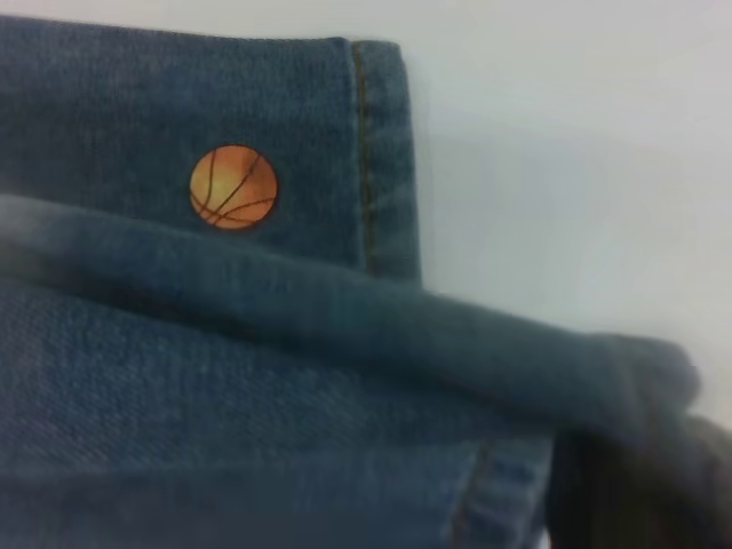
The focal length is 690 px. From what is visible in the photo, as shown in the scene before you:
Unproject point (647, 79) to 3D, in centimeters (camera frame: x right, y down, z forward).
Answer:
(11.0, -7.7, 26.7)

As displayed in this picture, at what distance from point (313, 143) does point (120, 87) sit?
71mm

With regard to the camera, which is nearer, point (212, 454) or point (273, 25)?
point (212, 454)

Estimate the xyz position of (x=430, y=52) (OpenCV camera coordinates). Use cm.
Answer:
(2.7, -8.7, 26.6)

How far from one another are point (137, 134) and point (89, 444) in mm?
104

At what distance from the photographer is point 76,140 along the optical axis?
0.776 ft

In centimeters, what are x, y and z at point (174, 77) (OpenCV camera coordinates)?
(-6.5, -7.2, 24.6)

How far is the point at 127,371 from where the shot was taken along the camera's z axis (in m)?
0.200

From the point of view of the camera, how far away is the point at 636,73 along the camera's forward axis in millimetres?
267

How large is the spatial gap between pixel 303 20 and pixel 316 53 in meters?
0.023

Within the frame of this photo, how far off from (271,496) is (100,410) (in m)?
0.054

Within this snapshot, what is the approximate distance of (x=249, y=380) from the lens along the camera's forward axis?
199 millimetres

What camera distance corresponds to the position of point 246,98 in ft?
0.800

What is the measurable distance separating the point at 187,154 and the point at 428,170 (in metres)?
0.085

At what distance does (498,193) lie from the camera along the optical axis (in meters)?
0.254

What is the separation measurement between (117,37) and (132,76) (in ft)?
0.060

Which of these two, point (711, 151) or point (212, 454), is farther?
point (711, 151)

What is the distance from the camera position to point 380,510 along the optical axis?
0.193 m

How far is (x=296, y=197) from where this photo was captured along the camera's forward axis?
232 mm

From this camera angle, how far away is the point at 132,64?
247 mm
